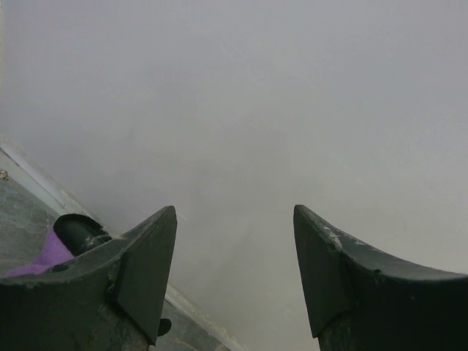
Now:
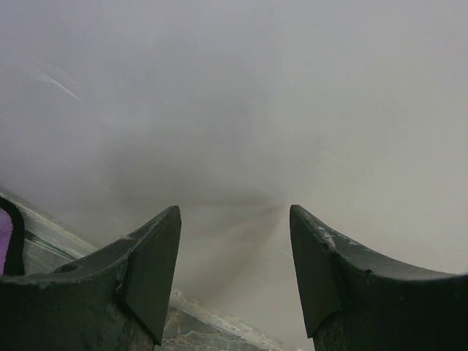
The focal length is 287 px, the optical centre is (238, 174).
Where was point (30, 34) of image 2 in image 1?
[174, 196]
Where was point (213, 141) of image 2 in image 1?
[246, 245]
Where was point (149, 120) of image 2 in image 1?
[218, 233]
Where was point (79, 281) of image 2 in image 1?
on the gripper
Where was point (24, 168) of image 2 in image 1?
hidden
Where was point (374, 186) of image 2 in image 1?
hidden
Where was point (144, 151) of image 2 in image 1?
[214, 245]
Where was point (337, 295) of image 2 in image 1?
on the gripper
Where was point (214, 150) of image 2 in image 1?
[247, 249]
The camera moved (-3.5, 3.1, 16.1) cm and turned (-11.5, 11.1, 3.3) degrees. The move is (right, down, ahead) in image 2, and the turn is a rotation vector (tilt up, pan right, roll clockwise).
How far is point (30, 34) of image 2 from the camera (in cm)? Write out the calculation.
Match in image 1: (174, 196)
Lens distortion: small
Without the rotation = (174, 196) rotated by (11.5, -11.1, -3.3) degrees = (111, 143)
Disparity in y = 143 − 34 = 109 px
Pixels from centre = 143 − 174 = -31 px
Depth = (focal length × move down − pixels from centre × move ahead) / disparity = (287 × 3.1 − (-31) × 16.1) / 109 = (889.7 − (-499.1)) / 109 = 1388.8 / 109 = 12.7 cm
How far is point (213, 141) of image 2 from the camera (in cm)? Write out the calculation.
Match in image 1: (246, 245)
Lens distortion: small
Without the rotation = (246, 245) rotated by (11.5, -11.1, -3.3) degrees = (193, 187)
Disparity in y = 187 − 141 = 46 px
Pixels from centre = 187 − 174 = 13 px
Depth = (focal length × move down − pixels from centre × move ahead) / disparity = (287 × 3.1 − 13 × 16.1) / 46 = (889.7 − 209.3) / 46 = 680.4 / 46 = 14.8 cm
